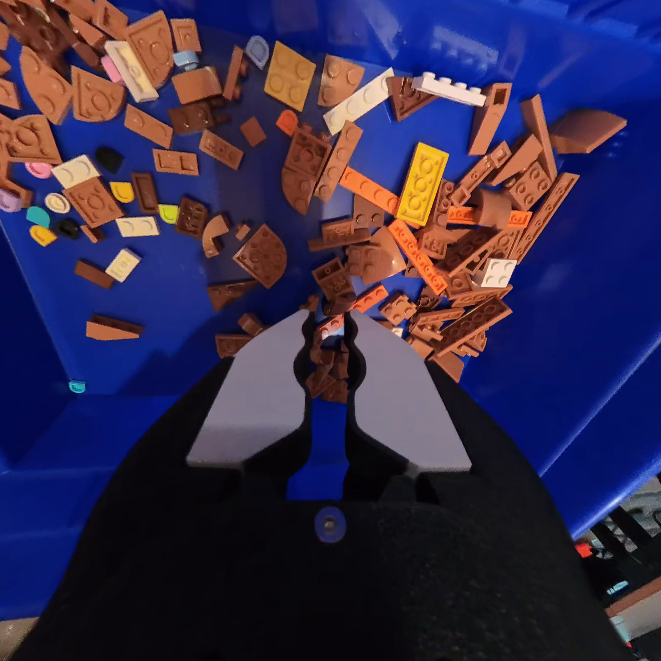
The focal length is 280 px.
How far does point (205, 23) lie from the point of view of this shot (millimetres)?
The camera is 98 millimeters from point (205, 23).
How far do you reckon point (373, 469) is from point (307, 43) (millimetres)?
It's about 147 millimeters.
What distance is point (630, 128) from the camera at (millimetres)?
It's 115 millimeters away.
